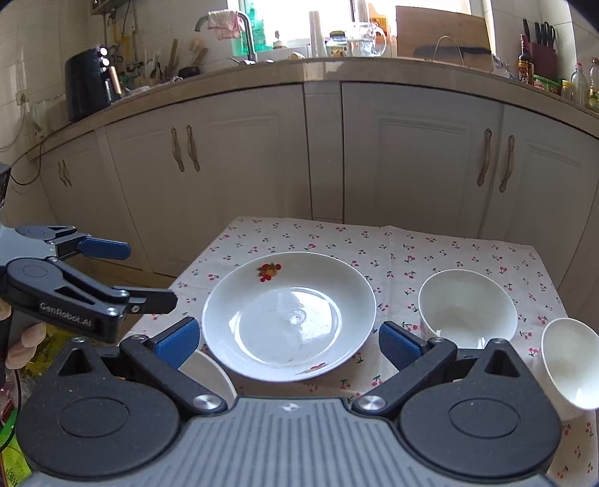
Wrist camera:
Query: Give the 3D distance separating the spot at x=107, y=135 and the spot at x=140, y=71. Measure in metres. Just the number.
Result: 0.548
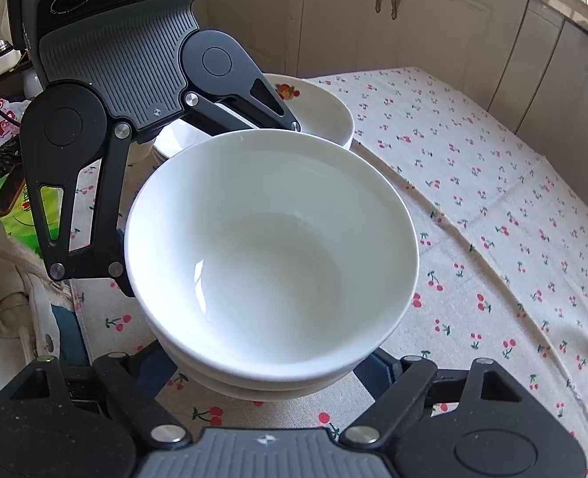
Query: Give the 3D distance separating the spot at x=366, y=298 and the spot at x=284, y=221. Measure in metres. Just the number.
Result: 0.054
